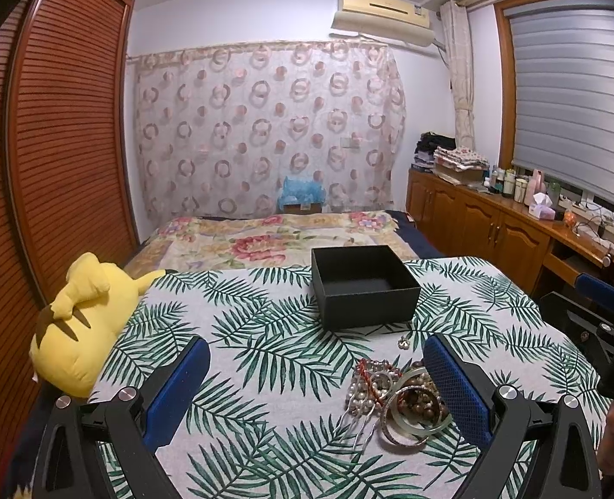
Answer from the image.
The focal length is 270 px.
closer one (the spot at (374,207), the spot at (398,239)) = spot at (398,239)
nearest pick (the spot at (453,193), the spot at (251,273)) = spot at (251,273)
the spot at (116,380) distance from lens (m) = 0.23
